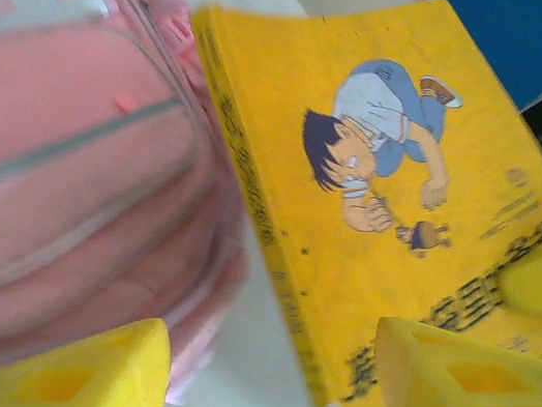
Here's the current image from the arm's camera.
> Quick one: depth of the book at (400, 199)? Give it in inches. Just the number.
6.7
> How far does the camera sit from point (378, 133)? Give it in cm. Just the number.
17.4
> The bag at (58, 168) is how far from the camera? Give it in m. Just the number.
0.247
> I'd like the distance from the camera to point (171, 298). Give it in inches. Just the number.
10.3
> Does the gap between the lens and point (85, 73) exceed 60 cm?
No
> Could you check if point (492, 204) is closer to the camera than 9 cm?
No
